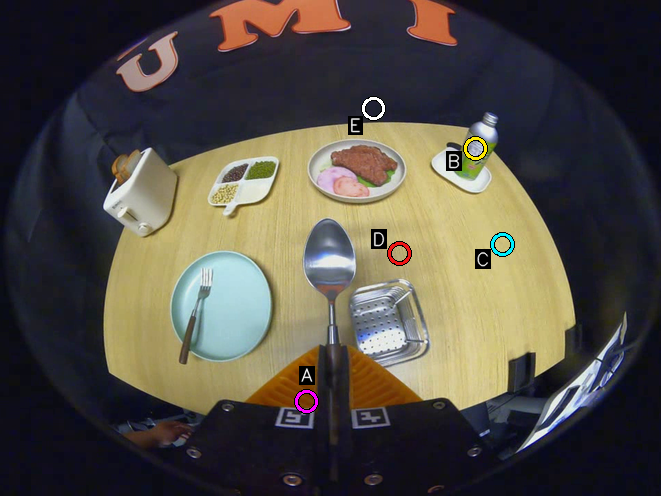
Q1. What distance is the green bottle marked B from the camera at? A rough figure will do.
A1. ~33cm

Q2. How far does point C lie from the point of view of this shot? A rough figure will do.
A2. ~34cm

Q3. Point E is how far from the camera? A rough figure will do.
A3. ~58cm

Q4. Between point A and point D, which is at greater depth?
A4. Point D

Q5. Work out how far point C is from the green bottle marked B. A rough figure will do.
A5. ~22cm

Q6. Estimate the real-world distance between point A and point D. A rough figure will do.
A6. ~32cm

